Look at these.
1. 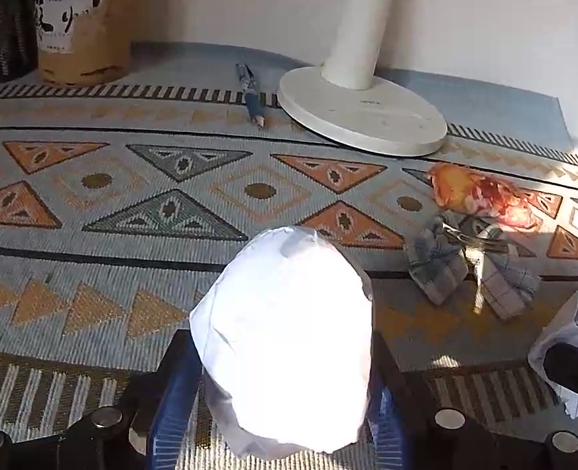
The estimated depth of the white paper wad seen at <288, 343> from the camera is 99mm.
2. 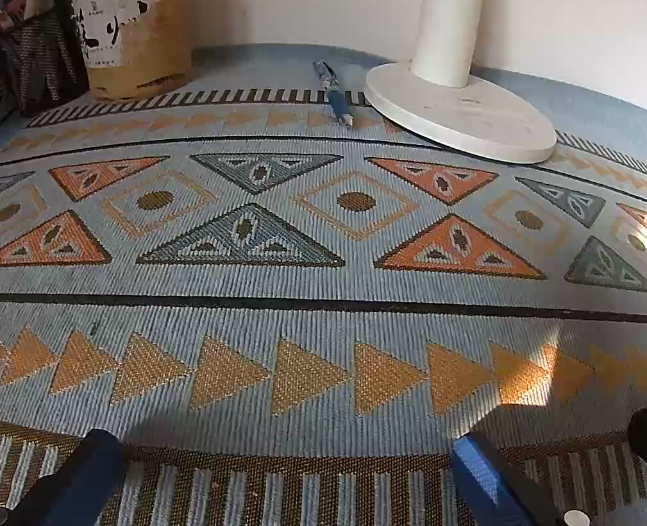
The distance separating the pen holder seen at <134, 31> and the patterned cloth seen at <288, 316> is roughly 257mm.
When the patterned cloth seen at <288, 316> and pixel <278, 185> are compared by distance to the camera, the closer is the patterned cloth seen at <288, 316>.
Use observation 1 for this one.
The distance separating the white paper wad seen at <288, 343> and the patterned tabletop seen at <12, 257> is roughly 156mm.
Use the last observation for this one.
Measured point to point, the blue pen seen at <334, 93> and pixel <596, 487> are 281mm apart.
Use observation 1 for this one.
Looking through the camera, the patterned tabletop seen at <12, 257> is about 170mm away.
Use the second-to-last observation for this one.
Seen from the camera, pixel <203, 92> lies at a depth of 340mm.
